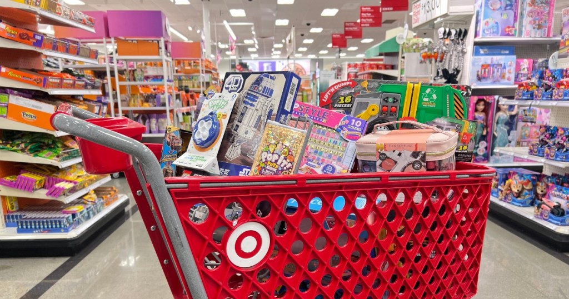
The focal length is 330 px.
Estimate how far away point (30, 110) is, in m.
2.506
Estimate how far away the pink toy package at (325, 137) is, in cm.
128.4
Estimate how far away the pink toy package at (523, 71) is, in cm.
407.0
